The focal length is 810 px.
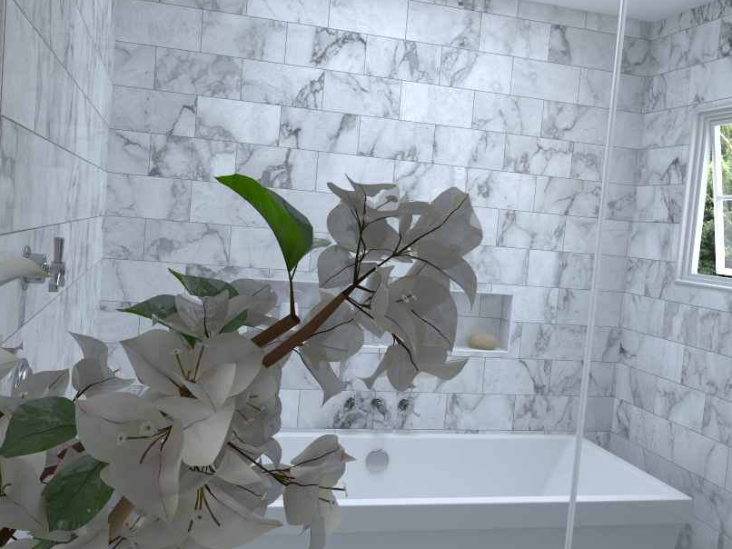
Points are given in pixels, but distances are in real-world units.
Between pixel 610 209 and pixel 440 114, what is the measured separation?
1341mm

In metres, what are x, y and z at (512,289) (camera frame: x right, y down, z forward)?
(0.94, 0.10, 5.15)

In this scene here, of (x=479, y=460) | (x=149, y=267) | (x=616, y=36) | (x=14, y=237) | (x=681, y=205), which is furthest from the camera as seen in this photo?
(x=616, y=36)

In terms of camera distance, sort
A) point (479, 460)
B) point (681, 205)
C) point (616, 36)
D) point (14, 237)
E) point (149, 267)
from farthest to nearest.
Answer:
point (616, 36)
point (149, 267)
point (681, 205)
point (479, 460)
point (14, 237)

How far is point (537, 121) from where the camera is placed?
18.2 feet

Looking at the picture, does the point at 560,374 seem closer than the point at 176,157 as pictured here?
Yes

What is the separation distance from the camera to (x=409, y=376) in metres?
0.39

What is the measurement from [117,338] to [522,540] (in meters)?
2.82

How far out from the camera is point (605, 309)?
506 cm

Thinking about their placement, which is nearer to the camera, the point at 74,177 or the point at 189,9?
the point at 74,177

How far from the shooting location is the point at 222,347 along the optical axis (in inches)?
14.6

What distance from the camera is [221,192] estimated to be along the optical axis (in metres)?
5.49

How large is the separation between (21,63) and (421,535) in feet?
10.3

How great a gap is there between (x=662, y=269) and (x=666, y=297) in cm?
21

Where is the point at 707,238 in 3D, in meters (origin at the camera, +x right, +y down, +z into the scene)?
(5.10, -0.54, 11.83)

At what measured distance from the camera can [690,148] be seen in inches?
201

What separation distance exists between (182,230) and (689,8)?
377 cm

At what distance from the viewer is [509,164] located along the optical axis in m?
5.47

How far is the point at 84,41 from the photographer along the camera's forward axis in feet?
16.1

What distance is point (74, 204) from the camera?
4640mm

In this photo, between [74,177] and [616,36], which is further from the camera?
[616,36]

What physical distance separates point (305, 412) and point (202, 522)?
15.2ft

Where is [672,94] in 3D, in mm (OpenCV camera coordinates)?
(2073, -1214, 5379)
